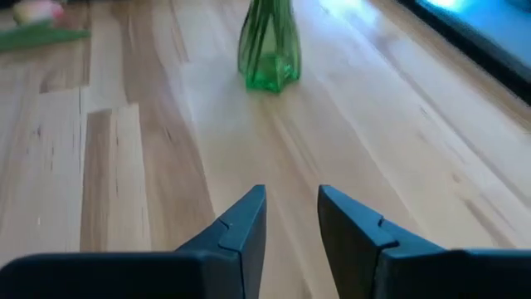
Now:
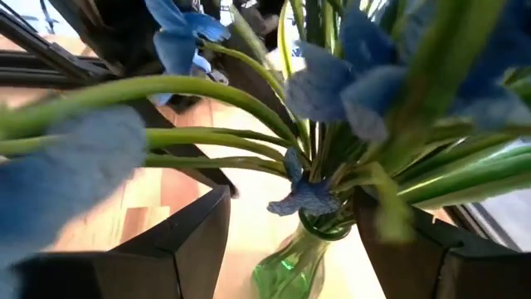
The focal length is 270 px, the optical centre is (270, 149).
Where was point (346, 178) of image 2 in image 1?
out of view
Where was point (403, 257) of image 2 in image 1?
on the gripper
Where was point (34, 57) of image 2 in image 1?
out of view
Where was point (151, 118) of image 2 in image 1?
out of view
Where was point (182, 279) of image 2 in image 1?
on the gripper
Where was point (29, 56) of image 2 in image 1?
out of view
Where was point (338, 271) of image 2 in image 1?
[350, 134]
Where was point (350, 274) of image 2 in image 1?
[364, 135]
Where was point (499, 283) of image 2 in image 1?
on the gripper
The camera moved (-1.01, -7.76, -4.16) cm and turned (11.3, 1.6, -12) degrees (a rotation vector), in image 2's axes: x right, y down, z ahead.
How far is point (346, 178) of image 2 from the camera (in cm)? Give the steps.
In image 1: out of view, so can't triangulate
Depth: about 10.5 cm
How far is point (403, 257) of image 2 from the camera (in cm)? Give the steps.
In image 1: it moves with the camera, so can't triangulate
Depth: about 7.3 cm
